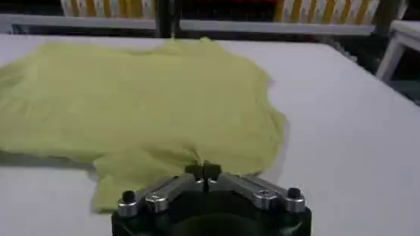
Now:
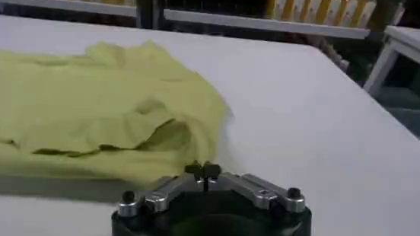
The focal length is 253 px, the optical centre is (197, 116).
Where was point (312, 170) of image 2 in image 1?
[341, 143]
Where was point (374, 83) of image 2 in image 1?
[384, 76]
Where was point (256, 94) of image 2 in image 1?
[283, 87]
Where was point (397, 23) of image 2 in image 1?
[402, 18]
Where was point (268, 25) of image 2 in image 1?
[278, 28]
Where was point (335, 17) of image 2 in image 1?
[340, 16]
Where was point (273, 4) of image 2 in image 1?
[281, 9]
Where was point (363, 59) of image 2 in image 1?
[370, 53]
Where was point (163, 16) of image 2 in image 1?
[180, 26]
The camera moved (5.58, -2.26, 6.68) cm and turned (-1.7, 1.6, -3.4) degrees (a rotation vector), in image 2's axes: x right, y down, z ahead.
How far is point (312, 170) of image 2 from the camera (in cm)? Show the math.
Same point in image 1: (341, 143)
Lens distortion: small
Corrected for the turn = (341, 143) rotated by (1.7, -1.6, 3.4) degrees = (330, 143)
Disparity in y = 143 - 170 = -27 px
Pixels from centre = 143 - 116 = 27 px
Depth = (focal length · move down - pixels from centre · move ahead) / disparity = (253 · (-2.26) - 27 · 6.68) / (-27) = (-571.78 - 180.36) / (-27) = -752.14 / (-27) = 27.9 cm
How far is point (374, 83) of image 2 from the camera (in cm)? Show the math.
Same point in image 1: (384, 76)
Lens distortion: small
Corrected for the turn = (384, 76) rotated by (1.7, -1.6, 3.4) degrees = (376, 80)
Disparity in y = 80 - 83 = -3 px, too small to triangulate
Depth ≈ 98.7 cm
